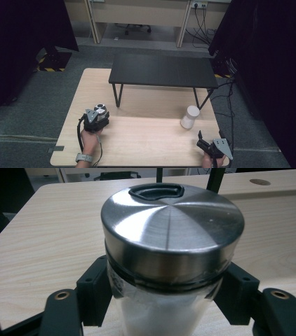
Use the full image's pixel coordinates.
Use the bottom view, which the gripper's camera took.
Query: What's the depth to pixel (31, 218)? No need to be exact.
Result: 28 cm.
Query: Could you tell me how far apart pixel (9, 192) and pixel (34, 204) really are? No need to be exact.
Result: I get 97 cm.
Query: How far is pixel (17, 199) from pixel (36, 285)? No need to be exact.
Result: ~119 cm
